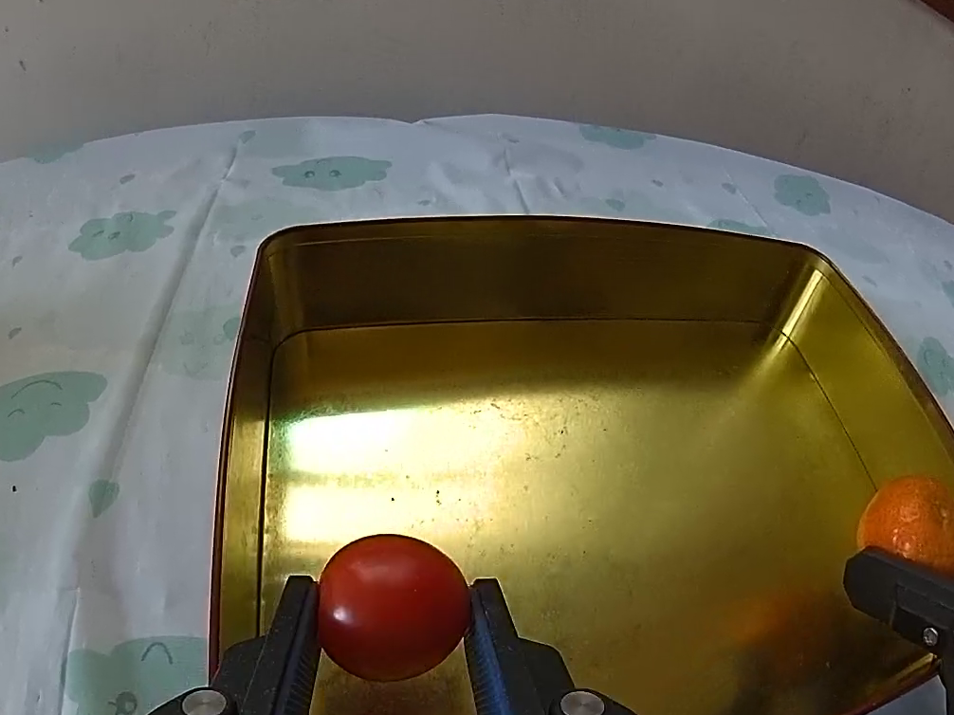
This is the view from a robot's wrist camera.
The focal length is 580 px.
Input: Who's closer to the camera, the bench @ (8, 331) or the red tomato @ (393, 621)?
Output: red tomato
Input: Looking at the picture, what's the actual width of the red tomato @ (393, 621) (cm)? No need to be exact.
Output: 3
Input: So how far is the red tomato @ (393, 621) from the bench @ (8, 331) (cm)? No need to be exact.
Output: 24
